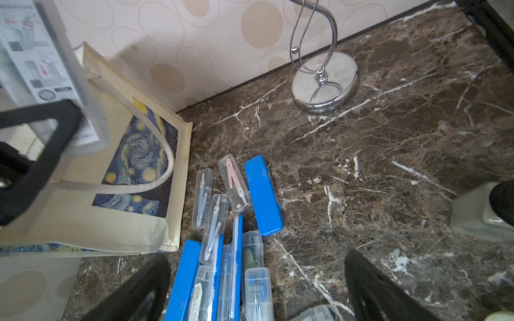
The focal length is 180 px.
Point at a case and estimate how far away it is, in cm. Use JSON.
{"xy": [236, 187], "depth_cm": 41.2}
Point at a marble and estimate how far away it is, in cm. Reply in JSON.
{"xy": [372, 166], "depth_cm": 31.0}
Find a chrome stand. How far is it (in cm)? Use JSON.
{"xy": [322, 91], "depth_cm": 38.7}
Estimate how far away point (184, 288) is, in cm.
37.1
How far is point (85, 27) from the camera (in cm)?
44.9
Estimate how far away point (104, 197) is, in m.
0.319
